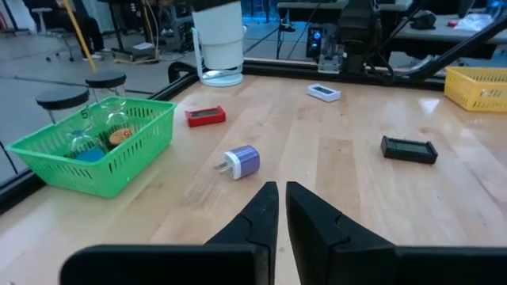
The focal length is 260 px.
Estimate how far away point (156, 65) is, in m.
3.66
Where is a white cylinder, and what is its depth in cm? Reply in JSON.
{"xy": [217, 20], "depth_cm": 51.3}
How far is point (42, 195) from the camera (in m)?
0.28
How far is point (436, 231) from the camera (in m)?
0.24
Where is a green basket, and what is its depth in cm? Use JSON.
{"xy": [99, 178], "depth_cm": 24.8}
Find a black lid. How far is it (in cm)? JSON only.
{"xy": [109, 78], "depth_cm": 31.2}
